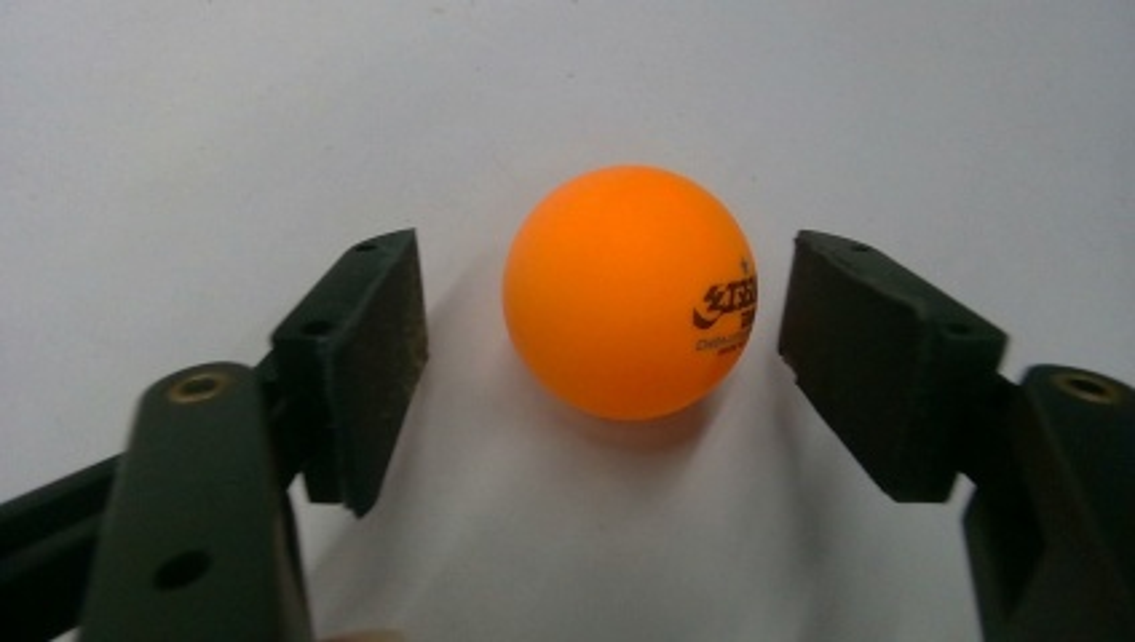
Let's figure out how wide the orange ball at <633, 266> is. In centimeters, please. Approximately 3.5 centimeters
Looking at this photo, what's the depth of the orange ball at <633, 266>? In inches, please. Approximately 2.9 inches
